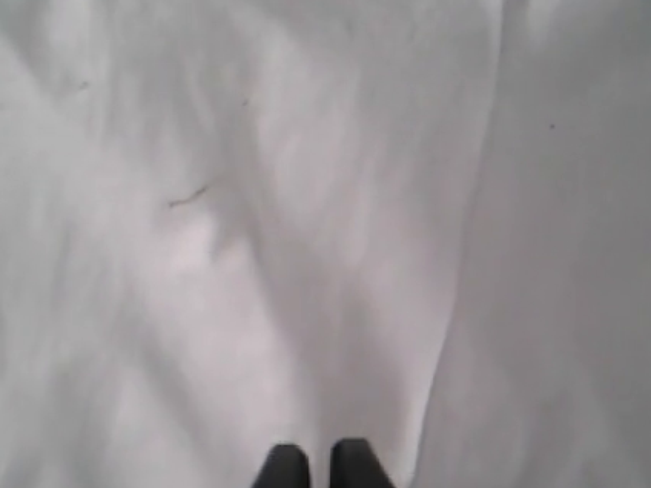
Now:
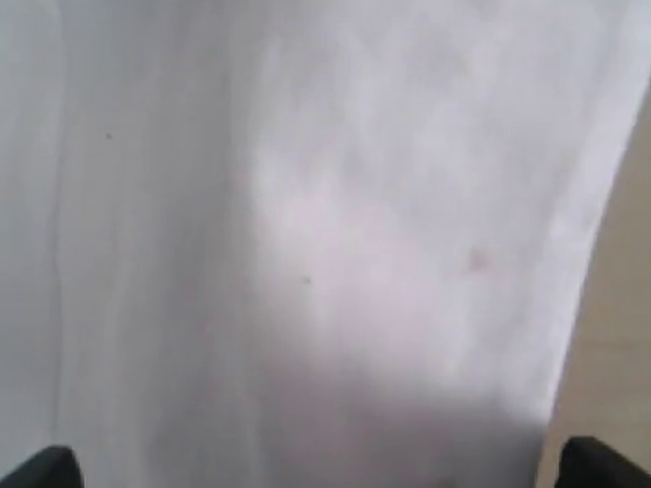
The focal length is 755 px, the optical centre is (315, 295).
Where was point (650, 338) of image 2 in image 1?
out of view
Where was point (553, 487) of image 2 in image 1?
on the gripper
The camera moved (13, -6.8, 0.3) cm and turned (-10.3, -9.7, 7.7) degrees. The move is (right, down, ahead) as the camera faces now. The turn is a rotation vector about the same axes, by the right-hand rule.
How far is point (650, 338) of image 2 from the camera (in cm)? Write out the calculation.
In image 1: out of view, so can't triangulate
Depth by eye ≈ 12.4 cm
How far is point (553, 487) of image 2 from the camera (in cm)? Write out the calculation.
In image 1: it moves with the camera, so can't triangulate
Depth by eye ≈ 10.9 cm
